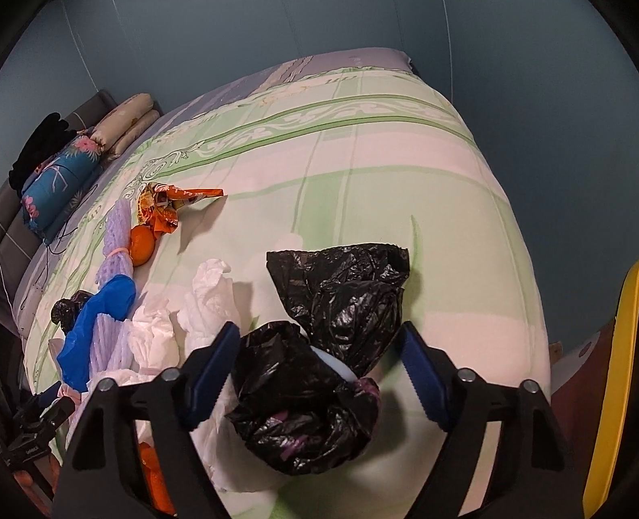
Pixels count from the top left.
From where the picture was taken, the orange located at (141, 244) is about 244 millimeters away.
Between the orange located at (141, 244) and the knotted black bag located at (303, 391), the distance is 273 millimeters.
For the knotted black bag located at (303, 391) versus the surface at (495, 187), the deeper object is the surface at (495, 187).
The Euclidean distance from the surface at (495, 187) to the surface at (299, 351) measures 225 millimeters.
The scene depth at the surface at (299, 351) is 89 millimeters.
Judging by eye, the surface at (497, 88) is 568 millimeters from the camera.
